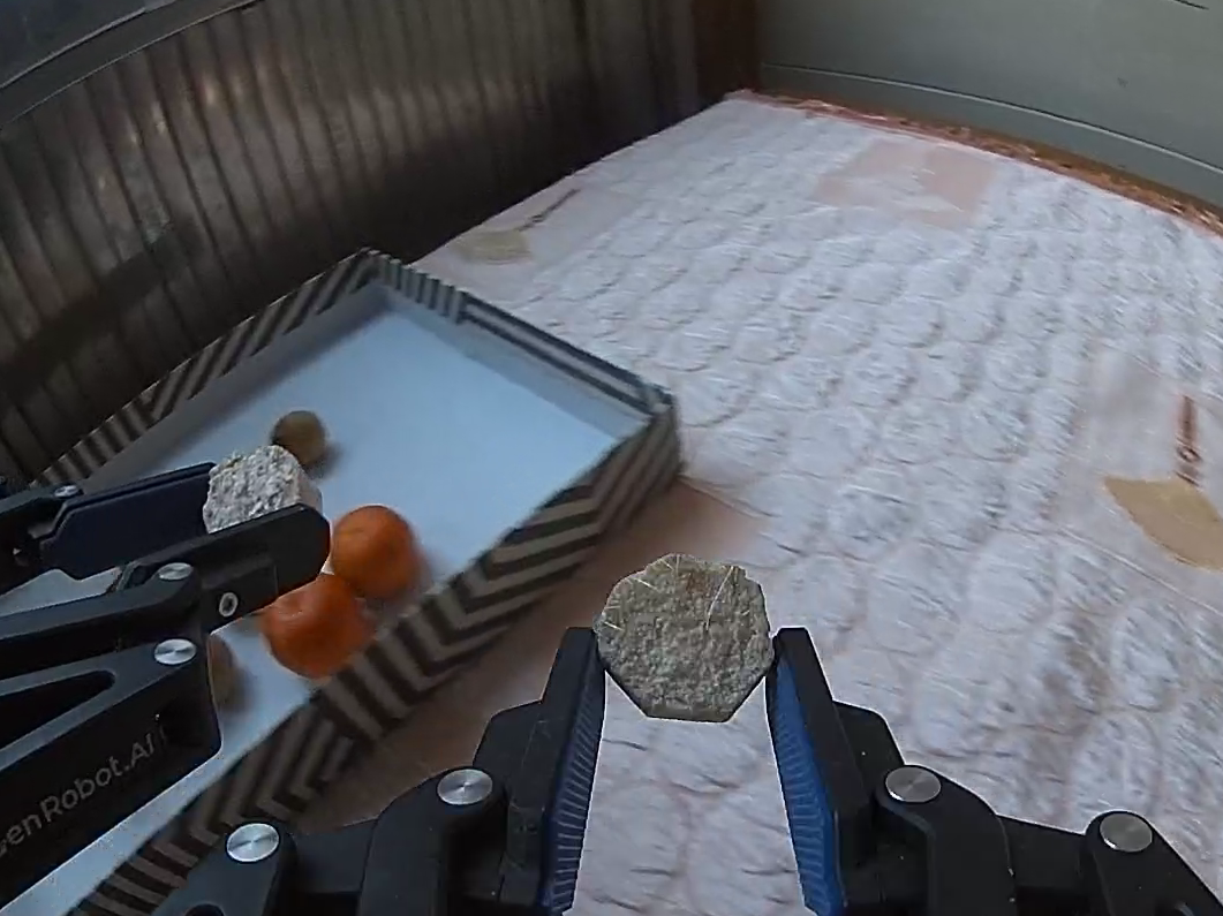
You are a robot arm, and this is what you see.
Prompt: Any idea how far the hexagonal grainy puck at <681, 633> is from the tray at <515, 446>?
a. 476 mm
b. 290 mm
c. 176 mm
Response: c

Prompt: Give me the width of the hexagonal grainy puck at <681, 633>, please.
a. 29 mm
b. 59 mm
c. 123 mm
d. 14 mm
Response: a

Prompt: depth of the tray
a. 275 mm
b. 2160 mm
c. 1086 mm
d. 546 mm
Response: a

